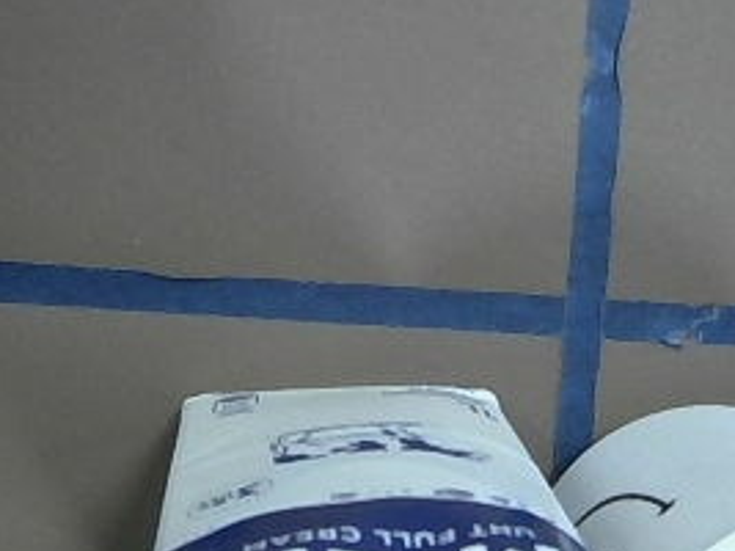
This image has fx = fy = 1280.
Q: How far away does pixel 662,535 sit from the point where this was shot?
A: about 10.4 in
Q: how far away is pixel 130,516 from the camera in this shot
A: about 12.9 in
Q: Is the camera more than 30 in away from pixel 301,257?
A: no
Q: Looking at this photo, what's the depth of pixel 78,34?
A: about 12.3 in
